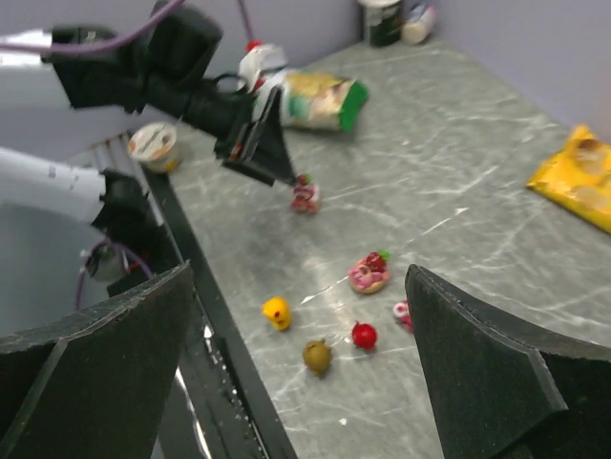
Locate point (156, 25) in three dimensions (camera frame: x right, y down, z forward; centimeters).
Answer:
(-15.0, -19.4, 35.6)

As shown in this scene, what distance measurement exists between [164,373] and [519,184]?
68.9cm

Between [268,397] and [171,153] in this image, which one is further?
[171,153]

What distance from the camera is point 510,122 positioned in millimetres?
732

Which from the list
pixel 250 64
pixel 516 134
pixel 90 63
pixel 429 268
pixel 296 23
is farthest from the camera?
pixel 296 23

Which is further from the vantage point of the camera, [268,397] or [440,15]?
[440,15]

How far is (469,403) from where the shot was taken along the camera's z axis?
8.8 centimetres

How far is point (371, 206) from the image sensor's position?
2.176 ft

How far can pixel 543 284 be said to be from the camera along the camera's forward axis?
1.845ft

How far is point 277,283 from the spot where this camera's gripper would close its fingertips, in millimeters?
466

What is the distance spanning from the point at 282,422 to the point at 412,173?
46.6cm

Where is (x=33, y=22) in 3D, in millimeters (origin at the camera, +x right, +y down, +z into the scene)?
(-448, -329, 598)

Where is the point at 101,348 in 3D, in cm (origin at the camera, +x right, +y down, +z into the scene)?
(-4.8, 2.7, 8.4)

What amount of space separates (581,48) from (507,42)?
14.8cm

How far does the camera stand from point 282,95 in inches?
17.74

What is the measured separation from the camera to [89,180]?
52.2 cm

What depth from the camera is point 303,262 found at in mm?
621

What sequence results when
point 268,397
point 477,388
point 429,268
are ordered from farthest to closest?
1. point 429,268
2. point 268,397
3. point 477,388

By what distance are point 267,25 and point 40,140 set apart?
518 millimetres

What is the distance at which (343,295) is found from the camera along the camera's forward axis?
0.584m

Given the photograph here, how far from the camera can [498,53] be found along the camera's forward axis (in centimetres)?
77.2

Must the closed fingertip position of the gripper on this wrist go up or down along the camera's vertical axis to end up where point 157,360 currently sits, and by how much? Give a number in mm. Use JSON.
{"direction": "down", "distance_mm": 22}

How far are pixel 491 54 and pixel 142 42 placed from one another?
713mm

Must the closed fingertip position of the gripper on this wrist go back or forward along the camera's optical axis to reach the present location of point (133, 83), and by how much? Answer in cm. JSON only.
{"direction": "forward", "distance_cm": 24.3}

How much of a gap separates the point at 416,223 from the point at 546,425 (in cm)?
59.3

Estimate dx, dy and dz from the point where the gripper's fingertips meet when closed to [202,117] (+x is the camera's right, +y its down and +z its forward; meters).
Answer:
(-0.124, -0.149, 0.292)

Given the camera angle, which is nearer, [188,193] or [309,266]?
[309,266]
